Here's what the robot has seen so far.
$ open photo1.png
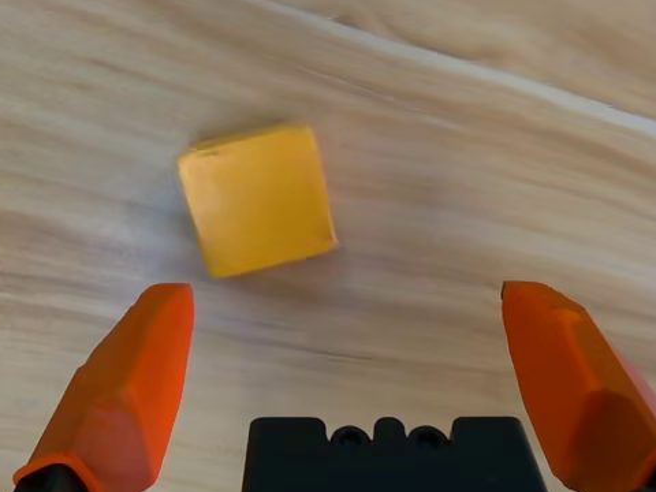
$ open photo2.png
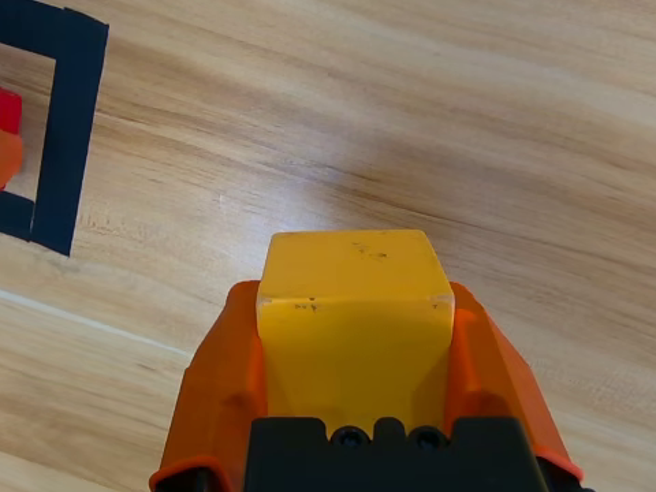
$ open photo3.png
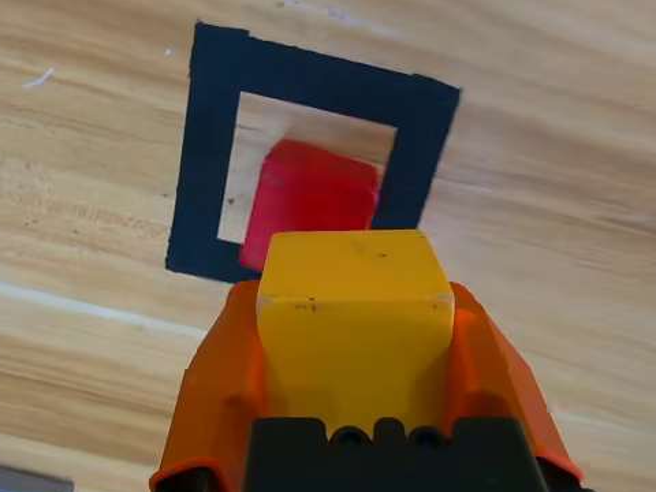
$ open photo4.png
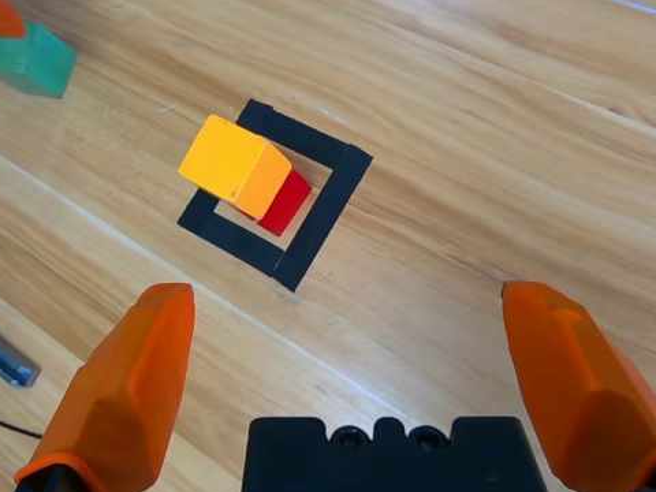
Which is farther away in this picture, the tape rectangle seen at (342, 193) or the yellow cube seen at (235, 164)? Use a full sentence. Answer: Measured from the camera, the farther of the tape rectangle seen at (342, 193) and the yellow cube seen at (235, 164) is the tape rectangle.
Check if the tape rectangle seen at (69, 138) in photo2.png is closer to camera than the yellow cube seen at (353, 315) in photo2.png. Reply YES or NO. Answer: NO
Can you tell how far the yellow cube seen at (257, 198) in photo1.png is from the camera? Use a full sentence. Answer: Measured from the camera, the yellow cube seen at (257, 198) in photo1.png is 16.0 centimetres away.
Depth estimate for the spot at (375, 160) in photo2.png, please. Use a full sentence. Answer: Along the camera's viewing axis, the spot at (375, 160) in photo2.png is 22.0 centimetres out.
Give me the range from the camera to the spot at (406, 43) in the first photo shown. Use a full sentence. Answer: The camera sees the spot at (406, 43) in the first photo shown at a depth of 19.5 centimetres.
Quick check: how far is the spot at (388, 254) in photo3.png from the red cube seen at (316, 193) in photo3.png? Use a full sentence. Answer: Measured point to point, the spot at (388, 254) in photo3.png and the red cube seen at (316, 193) in photo3.png are 5.6 centimetres apart.
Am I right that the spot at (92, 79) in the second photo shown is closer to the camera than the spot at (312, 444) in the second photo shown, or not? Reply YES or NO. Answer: NO
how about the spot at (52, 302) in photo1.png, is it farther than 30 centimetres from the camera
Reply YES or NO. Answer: NO
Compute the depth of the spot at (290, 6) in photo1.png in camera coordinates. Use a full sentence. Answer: The distance between the lens and the spot at (290, 6) in photo1.png is 18.6 centimetres.
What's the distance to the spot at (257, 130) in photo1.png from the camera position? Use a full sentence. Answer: From the lens, the spot at (257, 130) in photo1.png is about 19.3 centimetres away.
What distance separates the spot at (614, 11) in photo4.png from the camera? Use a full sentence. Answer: The z-distance from the camera to the spot at (614, 11) in photo4.png is 33.3 centimetres.
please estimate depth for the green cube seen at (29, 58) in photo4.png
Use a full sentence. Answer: Relative to the camera, the green cube seen at (29, 58) in photo4.png sits at a depth of 39.4 centimetres.
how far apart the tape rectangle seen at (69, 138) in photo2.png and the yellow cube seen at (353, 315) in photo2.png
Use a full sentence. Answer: The real-world distance between the tape rectangle seen at (69, 138) in photo2.png and the yellow cube seen at (353, 315) in photo2.png is approximately 17.4 centimetres.
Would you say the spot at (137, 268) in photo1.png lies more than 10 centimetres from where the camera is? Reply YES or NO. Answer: YES
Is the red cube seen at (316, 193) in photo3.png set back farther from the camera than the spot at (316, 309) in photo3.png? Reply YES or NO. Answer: YES
